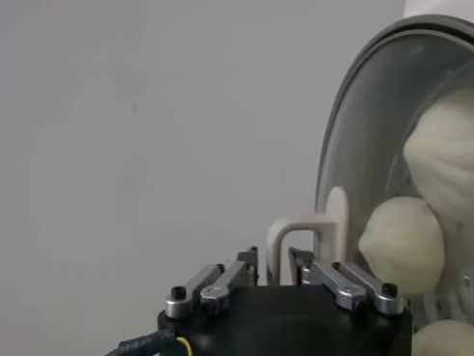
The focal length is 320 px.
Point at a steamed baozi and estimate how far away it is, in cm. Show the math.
Pixel: (401, 240)
Endpoints: (381, 205), (429, 289)
Size in the image = sqrt((429 - 381)**2 + (289 - 205)**2) = 97 px
Real size ~ 7.1 cm
Depth = focal length * real size / size in the image = 320 * 7.1 / 97 = 23.4 cm
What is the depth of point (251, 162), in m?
0.467
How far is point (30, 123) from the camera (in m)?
0.449
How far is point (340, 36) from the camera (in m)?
0.454
